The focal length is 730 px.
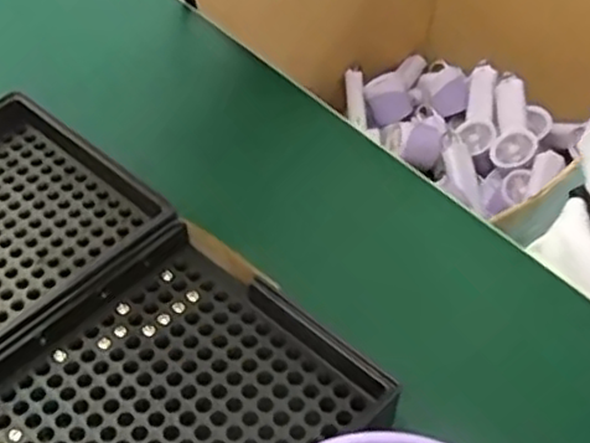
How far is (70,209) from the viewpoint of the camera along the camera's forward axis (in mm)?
241

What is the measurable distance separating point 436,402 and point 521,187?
77.9 cm

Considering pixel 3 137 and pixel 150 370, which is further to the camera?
pixel 3 137

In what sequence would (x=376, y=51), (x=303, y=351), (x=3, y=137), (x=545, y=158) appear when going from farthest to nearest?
(x=376, y=51) → (x=545, y=158) → (x=3, y=137) → (x=303, y=351)

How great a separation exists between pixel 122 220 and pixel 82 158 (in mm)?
34

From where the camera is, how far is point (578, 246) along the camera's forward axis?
0.38 metres

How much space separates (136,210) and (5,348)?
0.224 feet

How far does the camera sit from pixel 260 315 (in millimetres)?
213

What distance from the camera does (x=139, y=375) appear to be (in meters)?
0.20

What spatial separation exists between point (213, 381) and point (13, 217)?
0.09 meters

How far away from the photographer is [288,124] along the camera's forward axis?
1.148ft

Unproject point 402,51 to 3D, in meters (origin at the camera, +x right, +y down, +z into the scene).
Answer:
(0.170, -0.272, 1.279)

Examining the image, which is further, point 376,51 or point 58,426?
point 376,51

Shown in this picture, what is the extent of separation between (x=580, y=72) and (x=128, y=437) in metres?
1.30

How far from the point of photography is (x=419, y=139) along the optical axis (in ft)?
3.67

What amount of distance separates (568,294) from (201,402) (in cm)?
14.2

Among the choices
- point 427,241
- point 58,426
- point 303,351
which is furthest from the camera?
point 427,241

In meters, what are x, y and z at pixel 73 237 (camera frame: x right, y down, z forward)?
(-0.072, 0.005, 0.233)

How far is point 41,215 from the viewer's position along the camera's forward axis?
0.24 meters

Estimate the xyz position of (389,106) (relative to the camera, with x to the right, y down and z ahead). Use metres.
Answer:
(0.143, -0.175, 1.206)

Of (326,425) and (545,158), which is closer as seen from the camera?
(326,425)

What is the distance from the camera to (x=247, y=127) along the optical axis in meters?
0.37

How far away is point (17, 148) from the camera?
261 mm
